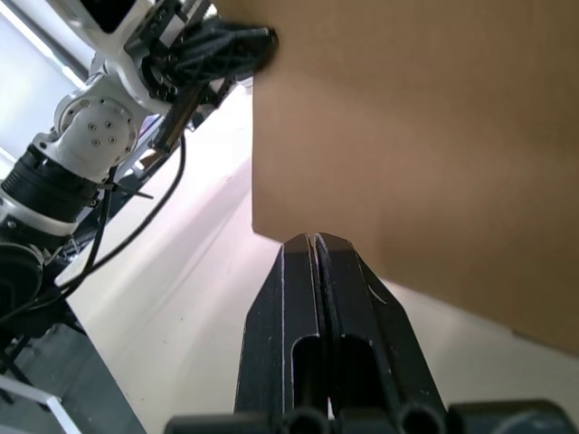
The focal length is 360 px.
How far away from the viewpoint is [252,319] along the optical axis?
0.226 feet

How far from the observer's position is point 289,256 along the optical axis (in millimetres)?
79

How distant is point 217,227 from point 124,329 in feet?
0.457

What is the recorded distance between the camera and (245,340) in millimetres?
66

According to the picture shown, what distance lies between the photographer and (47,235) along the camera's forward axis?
26.0 centimetres

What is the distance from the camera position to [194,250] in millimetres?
388

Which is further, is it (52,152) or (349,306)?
(52,152)

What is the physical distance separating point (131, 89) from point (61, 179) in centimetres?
9.5

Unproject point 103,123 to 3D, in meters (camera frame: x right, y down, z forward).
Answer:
(-0.126, -0.065, 0.247)

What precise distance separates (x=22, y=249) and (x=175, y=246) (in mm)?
178

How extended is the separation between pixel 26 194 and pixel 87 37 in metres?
0.124

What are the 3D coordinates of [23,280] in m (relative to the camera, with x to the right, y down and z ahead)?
(-0.187, 0.045, 0.254)

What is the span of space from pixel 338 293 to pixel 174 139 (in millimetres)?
165

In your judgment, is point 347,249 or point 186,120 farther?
point 186,120

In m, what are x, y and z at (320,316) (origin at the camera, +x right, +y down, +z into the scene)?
(0.006, 0.018, 0.064)

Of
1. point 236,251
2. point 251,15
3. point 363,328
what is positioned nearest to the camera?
point 363,328

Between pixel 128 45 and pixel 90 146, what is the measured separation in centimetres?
8.9

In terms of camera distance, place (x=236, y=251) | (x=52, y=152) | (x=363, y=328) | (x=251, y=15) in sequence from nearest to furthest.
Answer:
1. (x=363, y=328)
2. (x=251, y=15)
3. (x=52, y=152)
4. (x=236, y=251)

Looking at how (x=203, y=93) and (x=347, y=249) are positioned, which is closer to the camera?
(x=347, y=249)

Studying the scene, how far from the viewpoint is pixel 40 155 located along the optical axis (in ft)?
0.803

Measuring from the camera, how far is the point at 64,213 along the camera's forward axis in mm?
262

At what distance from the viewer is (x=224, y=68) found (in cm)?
17.9

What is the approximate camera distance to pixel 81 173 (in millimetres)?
259
